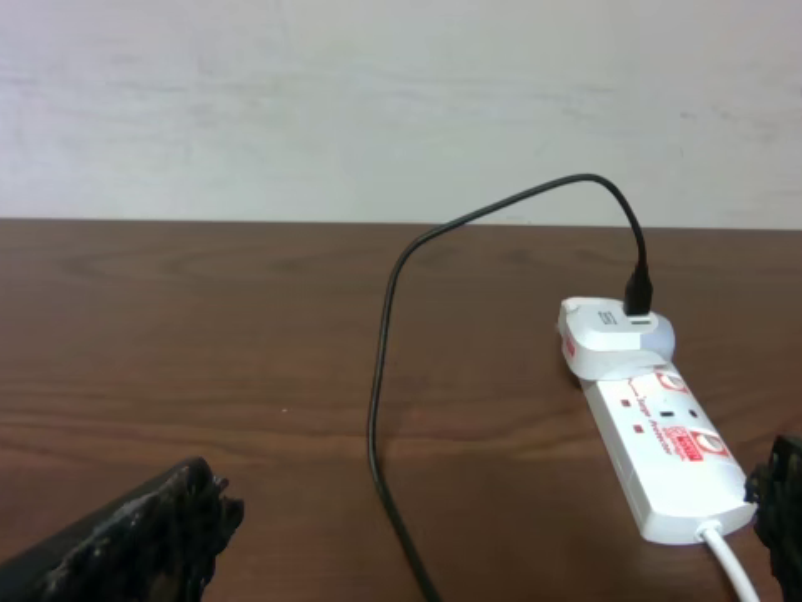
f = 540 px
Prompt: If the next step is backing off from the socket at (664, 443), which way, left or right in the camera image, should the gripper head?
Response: left

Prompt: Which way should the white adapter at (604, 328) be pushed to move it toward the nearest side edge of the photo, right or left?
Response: right

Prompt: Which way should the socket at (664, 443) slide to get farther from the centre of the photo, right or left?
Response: right

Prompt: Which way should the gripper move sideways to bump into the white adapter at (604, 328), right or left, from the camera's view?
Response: right

